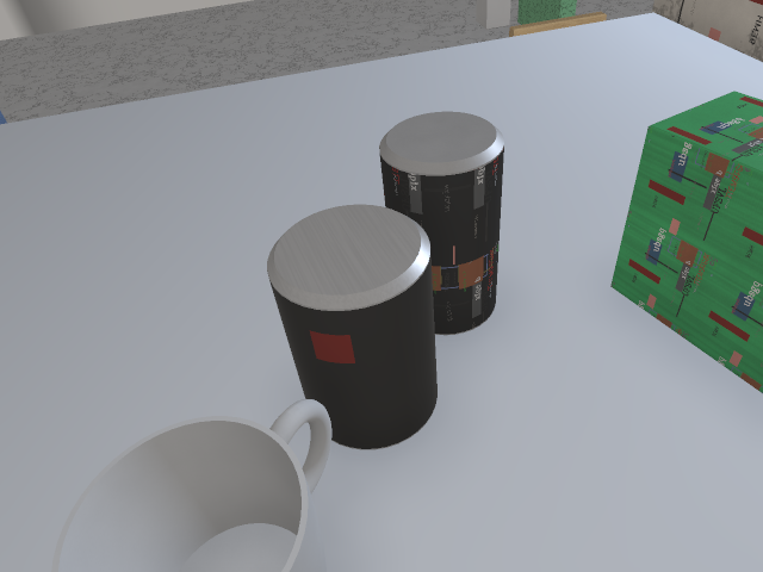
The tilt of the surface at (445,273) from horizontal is 90 deg.
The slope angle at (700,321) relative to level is 90 deg.
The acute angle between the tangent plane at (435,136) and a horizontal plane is 0 deg.
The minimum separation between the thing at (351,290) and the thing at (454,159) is 0.7 inches.
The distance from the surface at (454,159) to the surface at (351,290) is 3.7 inches.
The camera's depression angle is 41 deg.
